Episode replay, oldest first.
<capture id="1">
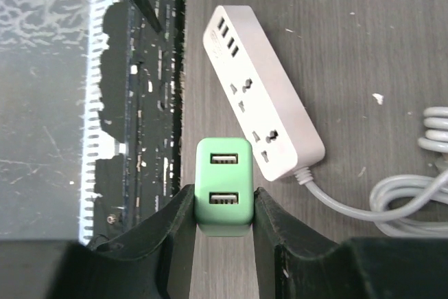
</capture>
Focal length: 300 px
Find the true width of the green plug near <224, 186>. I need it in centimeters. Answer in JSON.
{"value_cm": 2.5}
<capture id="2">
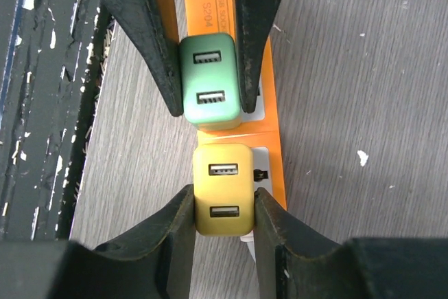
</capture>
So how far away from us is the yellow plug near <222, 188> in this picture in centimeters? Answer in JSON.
{"value_cm": 12.4}
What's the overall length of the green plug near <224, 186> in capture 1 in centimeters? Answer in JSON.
{"value_cm": 4.4}
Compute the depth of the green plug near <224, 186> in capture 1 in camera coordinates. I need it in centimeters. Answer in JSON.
{"value_cm": 12.6}
